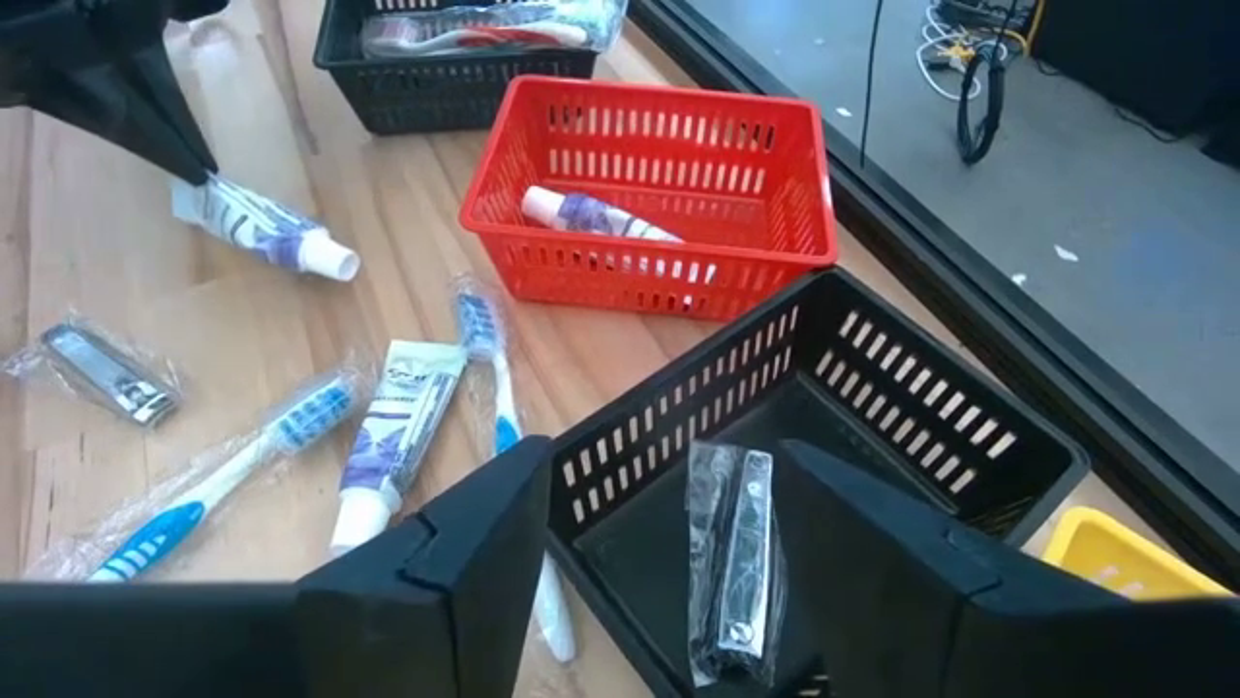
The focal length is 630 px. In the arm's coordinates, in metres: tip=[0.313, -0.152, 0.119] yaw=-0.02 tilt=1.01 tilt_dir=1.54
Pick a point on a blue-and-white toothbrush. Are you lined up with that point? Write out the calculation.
Blue-and-white toothbrush: at (479, 320)
Spot straight below the gripper: (639, 638)
Gap right in the image ≈ -0.070 m
Gap up in the image ≈ 0.129 m
Image right, in the arm's axes = (cos(yaw), sin(yaw)) = (cos(-0.02), sin(-0.02)) = (1.000, -0.020)
Image up, in the arm's axes = (-sin(yaw), cos(yaw)) = (0.020, 1.000)
Move = gap right · image right + gap up · image up = -0.070 · (1.000, -0.020) + 0.129 · (0.020, 1.000) = (-0.067, 0.130) m
New position = tip + move = (0.313, -0.152) + (-0.067, 0.130) = (0.246, -0.022) m
Distance to move = √((-0.067)² + 0.130²) = 0.146 m
Lined up (within 0.02 m)? 0.146 ≥ 0.02, so no
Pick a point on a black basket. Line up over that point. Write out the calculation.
Black basket: at (436, 94)
Spot straight below the gripper: (639, 638)
Gap right in the image ≈ -0.111 m
Gap up in the image ≈ 0.278 m
Image right, in the arm's axes = (cos(yaw), sin(yaw)) = (cos(-0.02), sin(-0.02)) = (1.000, -0.020)
Image up, in the arm's axes = (-sin(yaw), cos(yaw)) = (0.020, 1.000)
Move = gap right · image right + gap up · image up = -0.111 · (1.000, -0.020) + 0.278 · (0.020, 1.000) = (-0.105, 0.280) m
New position = tip + move = (0.313, -0.152) + (-0.105, 0.280) = (0.208, 0.128) m
Distance to move = √((-0.105)² + 0.280²) = 0.299 m
Lined up before moving (within 0.02 m)? 0.299 ≥ 0.02, so no
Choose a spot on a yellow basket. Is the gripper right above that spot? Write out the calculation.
Yellow basket: at (1095, 549)
Spot straight below the gripper: (639, 638)
Gap right in the image ≈ 0.135 m
Gap up in the image ≈ 0.015 m
Image right, in the arm's axes = (cos(yaw), sin(yaw)) = (cos(-0.02), sin(-0.02)) = (1.000, -0.020)
Image up, in the arm's axes = (-sin(yaw), cos(yaw)) = (0.020, 1.000)
Move = gap right · image right + gap up · image up = 0.135 · (1.000, -0.020) + 0.015 · (0.020, 1.000) = (0.135, 0.012) m
New position = tip + move = (0.313, -0.152) + (0.135, 0.012) = (0.448, -0.140) m
Distance to move = √(0.135² + 0.012²) = 0.136 m
Lined up (within 0.02 m)? 0.136 ≥ 0.02, so no
